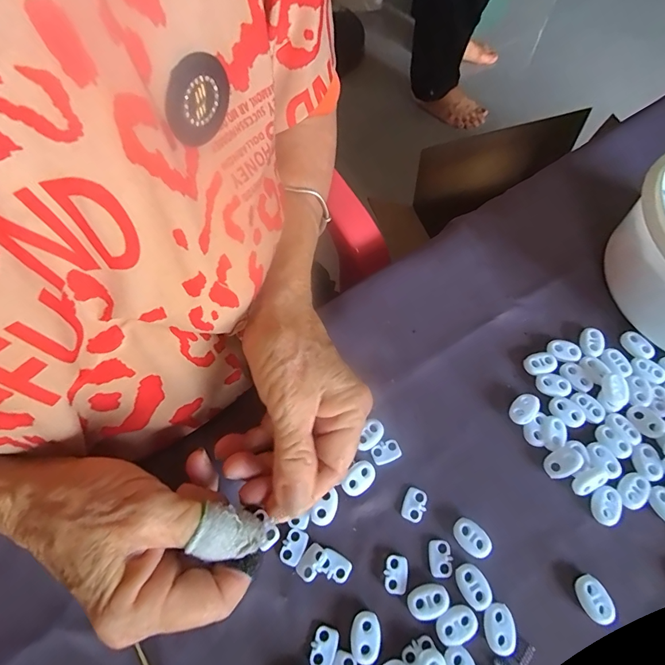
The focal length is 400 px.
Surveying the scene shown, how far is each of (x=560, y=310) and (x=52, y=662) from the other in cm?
38.4

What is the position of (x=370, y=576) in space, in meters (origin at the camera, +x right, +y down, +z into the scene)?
(0.022, 0.139, 0.226)

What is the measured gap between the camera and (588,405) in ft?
0.862

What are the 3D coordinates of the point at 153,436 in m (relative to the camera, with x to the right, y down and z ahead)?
(-0.109, 0.063, 0.243)

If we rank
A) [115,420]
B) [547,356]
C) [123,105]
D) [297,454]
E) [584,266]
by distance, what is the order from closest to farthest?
[123,105] < [297,454] < [115,420] < [547,356] < [584,266]

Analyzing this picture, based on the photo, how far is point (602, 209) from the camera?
1.124 feet

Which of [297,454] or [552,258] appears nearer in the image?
[297,454]

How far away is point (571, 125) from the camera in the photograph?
0.704 metres

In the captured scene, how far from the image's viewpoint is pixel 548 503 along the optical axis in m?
0.242

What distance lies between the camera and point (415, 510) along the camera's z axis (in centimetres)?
24.0

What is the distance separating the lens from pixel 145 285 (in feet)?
0.609

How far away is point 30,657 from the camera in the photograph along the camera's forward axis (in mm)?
212

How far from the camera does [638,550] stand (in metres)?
0.231

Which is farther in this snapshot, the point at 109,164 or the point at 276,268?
the point at 276,268

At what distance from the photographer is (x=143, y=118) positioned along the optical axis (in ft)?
0.474

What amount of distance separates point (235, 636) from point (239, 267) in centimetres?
19.7

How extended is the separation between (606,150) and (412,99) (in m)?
0.911

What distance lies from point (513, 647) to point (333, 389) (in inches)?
6.39

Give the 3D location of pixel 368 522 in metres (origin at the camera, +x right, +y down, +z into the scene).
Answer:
(0.022, 0.114, 0.239)

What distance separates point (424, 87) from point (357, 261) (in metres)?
1.004

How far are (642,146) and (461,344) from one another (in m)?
0.294

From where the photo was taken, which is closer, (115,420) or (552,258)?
(115,420)

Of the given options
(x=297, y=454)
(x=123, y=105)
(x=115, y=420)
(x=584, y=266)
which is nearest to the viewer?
(x=123, y=105)
